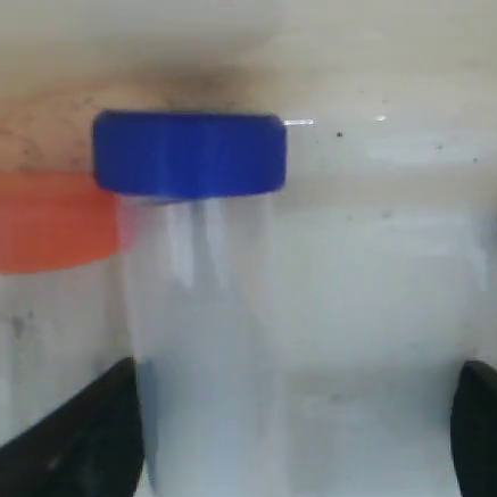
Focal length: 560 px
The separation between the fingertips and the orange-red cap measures 6 centimetres.
